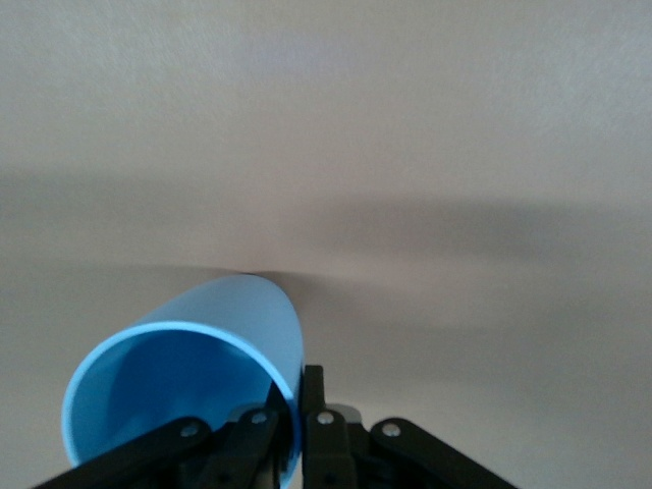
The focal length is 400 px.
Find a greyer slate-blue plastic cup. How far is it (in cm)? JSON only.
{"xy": [207, 356], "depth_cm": 20.9}
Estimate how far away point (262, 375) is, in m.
0.214
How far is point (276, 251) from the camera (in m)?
0.222
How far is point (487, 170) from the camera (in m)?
0.208
